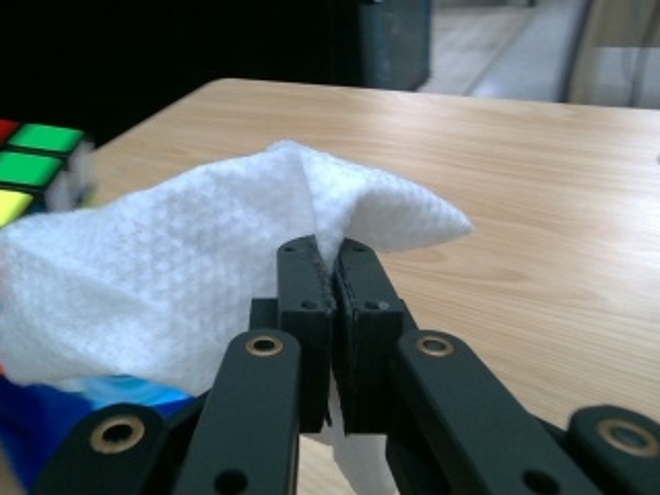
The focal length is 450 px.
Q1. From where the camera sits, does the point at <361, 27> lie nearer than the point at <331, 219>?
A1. no

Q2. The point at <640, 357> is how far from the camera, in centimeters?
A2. approximately 23 centimeters

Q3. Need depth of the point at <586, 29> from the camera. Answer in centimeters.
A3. approximately 133 centimeters

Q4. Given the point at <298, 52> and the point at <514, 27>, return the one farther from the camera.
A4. the point at <514, 27>

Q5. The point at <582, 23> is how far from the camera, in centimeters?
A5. approximately 139 centimeters

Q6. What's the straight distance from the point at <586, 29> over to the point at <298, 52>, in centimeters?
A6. approximately 82 centimeters

